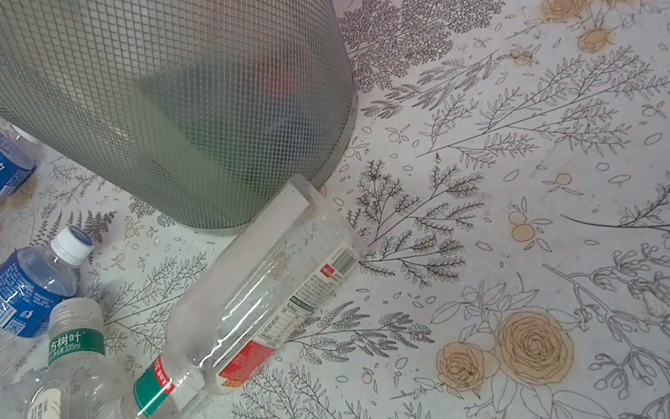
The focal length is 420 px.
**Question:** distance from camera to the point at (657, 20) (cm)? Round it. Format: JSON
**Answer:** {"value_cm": 32}

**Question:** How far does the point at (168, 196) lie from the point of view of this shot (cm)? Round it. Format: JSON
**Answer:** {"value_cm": 28}

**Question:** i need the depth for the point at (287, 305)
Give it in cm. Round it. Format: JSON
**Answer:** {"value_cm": 25}

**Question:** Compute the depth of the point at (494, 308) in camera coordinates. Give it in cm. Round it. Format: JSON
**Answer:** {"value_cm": 27}

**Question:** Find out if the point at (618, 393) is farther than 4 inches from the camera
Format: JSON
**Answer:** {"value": true}

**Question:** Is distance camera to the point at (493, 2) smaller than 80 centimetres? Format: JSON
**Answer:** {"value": true}

